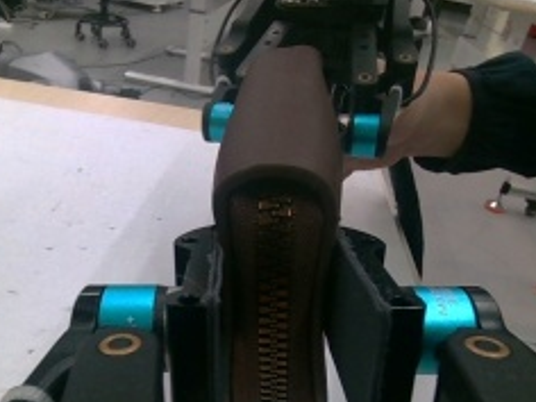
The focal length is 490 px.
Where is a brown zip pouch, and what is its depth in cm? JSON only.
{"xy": [275, 198], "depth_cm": 9.1}
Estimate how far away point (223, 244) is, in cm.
9.5
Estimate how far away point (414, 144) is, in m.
0.321
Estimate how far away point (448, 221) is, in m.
1.858
